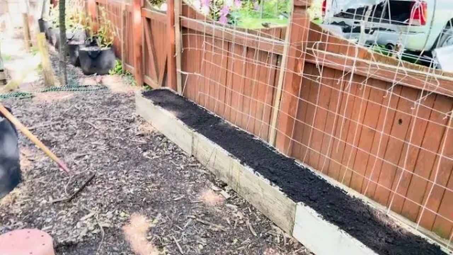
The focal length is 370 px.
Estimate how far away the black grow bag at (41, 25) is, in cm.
984.4
